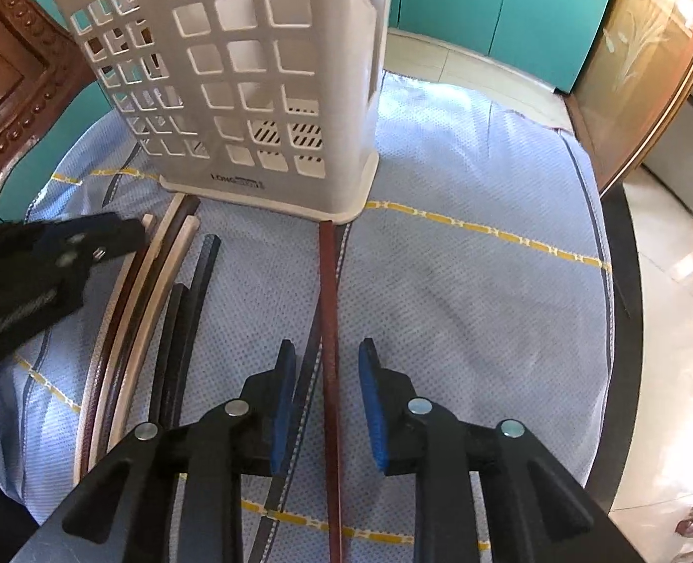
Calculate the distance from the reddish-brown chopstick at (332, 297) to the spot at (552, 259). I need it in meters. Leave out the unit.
0.124

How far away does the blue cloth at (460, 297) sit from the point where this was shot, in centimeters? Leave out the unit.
13.8

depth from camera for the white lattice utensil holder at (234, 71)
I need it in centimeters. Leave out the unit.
8.3

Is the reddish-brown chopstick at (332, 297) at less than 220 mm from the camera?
Yep.

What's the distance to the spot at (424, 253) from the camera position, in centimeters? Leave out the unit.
14.7

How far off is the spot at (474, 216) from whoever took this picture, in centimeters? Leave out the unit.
15.6

